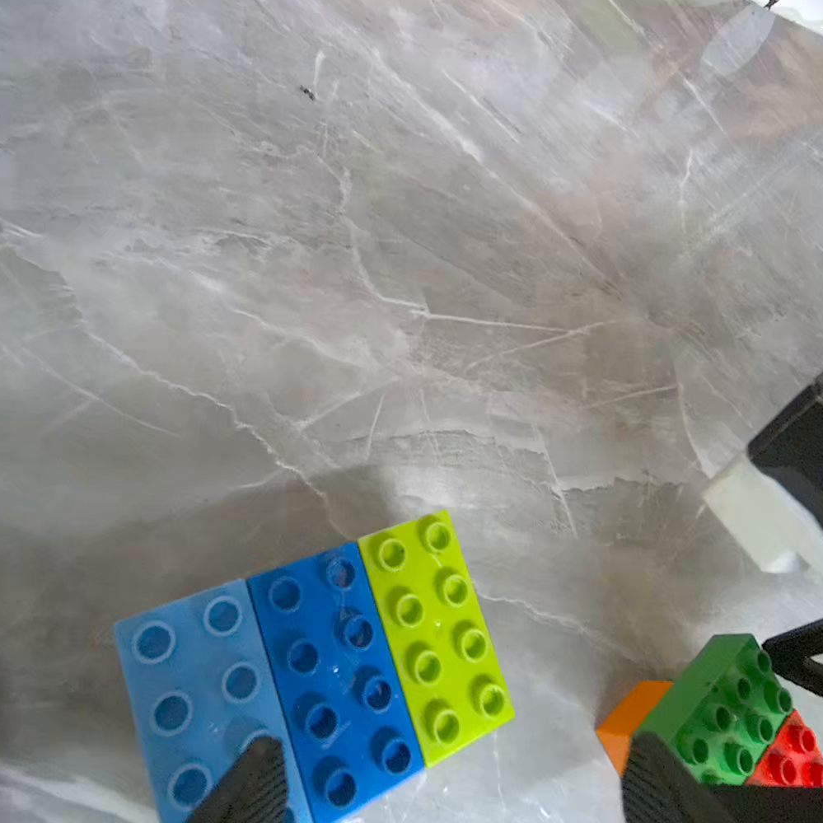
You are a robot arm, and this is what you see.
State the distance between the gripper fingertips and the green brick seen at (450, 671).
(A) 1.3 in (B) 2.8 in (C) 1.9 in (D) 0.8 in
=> B
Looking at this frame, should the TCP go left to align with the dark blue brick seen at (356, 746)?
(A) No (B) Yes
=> B
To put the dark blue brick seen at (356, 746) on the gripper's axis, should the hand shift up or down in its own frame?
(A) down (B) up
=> A
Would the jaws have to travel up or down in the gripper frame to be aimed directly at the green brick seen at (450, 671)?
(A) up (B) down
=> B
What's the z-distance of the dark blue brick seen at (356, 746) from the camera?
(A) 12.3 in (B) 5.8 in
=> B
